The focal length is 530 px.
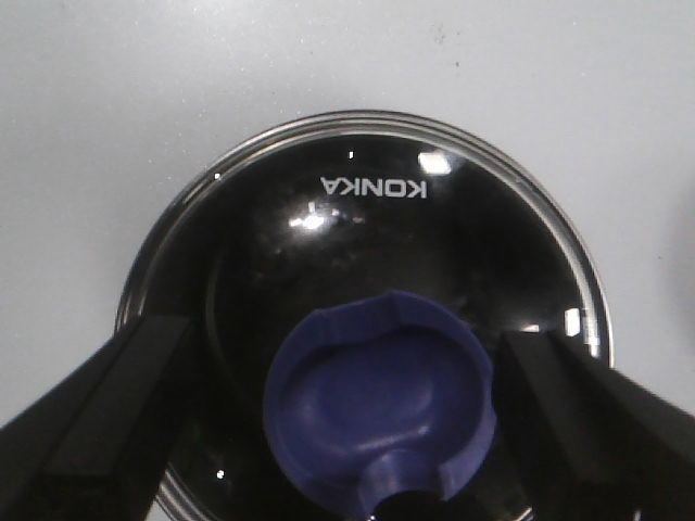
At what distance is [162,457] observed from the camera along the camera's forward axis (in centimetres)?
8.9

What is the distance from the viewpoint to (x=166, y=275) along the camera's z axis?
18.6 cm

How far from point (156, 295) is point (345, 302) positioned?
6.6 centimetres

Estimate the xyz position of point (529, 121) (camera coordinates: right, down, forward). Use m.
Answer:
(0.093, -0.059, 0.275)

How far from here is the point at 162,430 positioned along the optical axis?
88 mm

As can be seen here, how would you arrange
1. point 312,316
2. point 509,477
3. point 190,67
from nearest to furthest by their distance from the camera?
point 312,316 → point 509,477 → point 190,67

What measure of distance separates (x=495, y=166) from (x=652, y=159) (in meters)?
0.141

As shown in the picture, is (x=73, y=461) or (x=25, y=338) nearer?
(x=73, y=461)

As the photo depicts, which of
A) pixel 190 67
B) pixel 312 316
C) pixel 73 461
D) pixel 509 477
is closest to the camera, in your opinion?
pixel 73 461

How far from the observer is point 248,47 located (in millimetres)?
271

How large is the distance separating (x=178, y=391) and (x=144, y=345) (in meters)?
0.010

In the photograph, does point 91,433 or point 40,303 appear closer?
point 91,433

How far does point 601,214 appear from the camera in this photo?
0.277 m

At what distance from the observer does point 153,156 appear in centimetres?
27.2

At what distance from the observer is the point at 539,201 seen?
7.31 inches

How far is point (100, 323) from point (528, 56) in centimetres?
25.7

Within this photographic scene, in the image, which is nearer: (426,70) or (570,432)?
(570,432)

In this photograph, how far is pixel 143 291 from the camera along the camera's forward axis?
0.184m

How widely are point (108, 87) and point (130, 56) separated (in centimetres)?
1.9

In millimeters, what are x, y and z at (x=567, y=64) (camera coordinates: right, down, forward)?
(112, -88, 275)

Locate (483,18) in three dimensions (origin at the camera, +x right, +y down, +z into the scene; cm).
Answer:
(6.9, -11.1, 27.3)

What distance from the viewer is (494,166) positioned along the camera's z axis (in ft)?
0.608

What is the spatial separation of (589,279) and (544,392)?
110 millimetres
